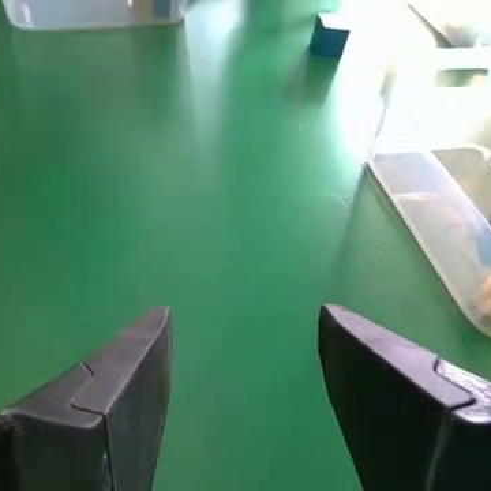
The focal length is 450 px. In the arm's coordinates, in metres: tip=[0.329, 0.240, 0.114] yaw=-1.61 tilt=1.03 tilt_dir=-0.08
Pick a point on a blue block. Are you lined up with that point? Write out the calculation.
Blue block: at (329, 32)
Spot straight below the gripper: (216, 452)
Offset right in the picture ≈ 0.115 m
Offset up in the picture ≈ 0.385 m
Picture right, in the arm's axes = (cos(yaw), sin(yaw)) = (cos(-1.61), sin(-1.61)) = (-0.039, -0.999)
Picture up, in the arm's axes = (-sin(yaw), cos(yaw)) = (0.999, -0.039)
Move = offset right × picture right + offset up × picture up = 0.115 × (-0.039, -0.999) + 0.385 × (0.999, -0.039) = (0.380, -0.130) m
Goal = tip + move = (0.329, 0.240) + (0.380, -0.130) = (0.709, 0.110) m
Distance to move = √(0.380² + (-0.130)²) = 0.402 m
Lined up (within 0.02 m)? 0.402 ≥ 0.02, so no
